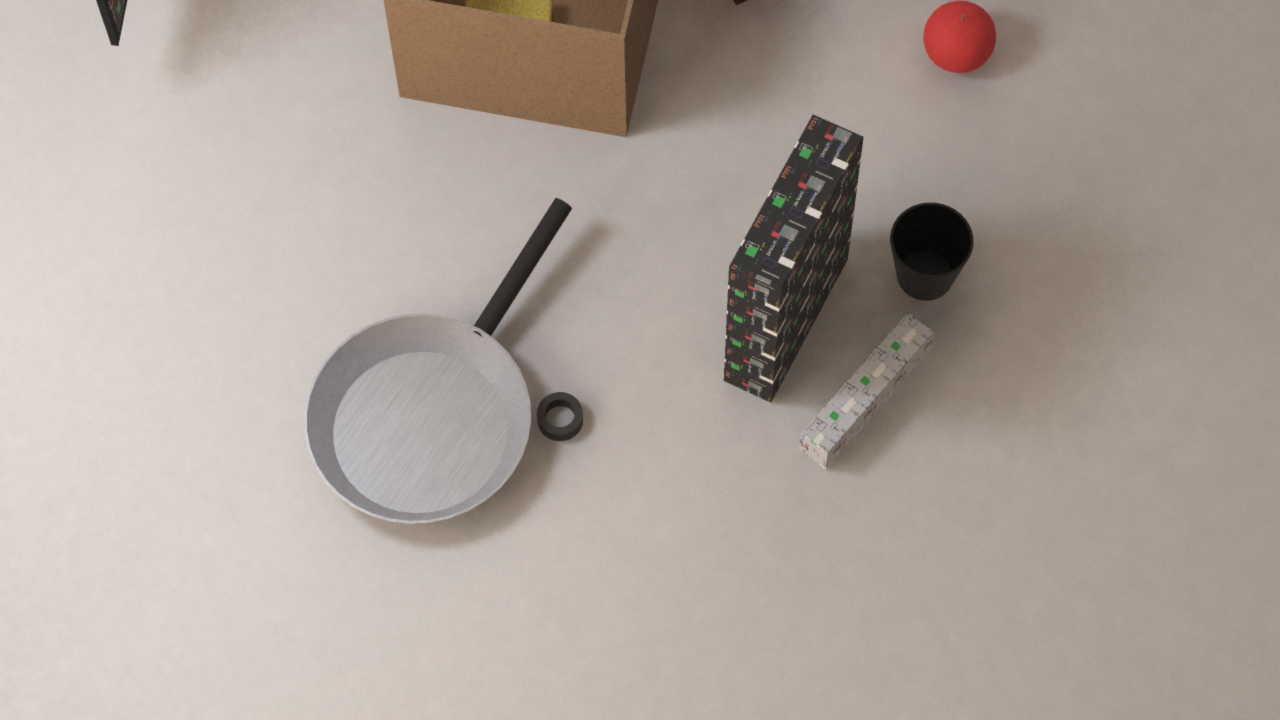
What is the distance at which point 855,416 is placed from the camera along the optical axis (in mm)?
3175

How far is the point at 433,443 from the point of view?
3.212 meters

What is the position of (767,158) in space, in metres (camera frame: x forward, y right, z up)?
(3.350, 0.142, 0.224)

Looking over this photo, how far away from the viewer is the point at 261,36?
341.7 cm

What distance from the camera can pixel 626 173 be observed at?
334.4cm

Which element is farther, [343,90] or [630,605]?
[343,90]

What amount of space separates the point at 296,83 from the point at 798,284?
68.4 cm

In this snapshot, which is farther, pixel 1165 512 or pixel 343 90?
pixel 343 90

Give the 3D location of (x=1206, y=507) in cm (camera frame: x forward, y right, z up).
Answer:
(318.1, 59.7, -15.6)

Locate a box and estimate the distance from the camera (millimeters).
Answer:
(866, 390), 3187 millimeters

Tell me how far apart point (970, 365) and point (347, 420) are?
672mm

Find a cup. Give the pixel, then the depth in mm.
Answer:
(930, 249), 3297 mm

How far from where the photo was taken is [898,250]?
326.1 centimetres

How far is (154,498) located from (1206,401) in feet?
3.693

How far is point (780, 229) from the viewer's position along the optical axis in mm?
2993

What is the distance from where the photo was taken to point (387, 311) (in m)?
3.278

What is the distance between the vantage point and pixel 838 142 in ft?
9.947

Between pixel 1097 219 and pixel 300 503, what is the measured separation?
3.031 ft
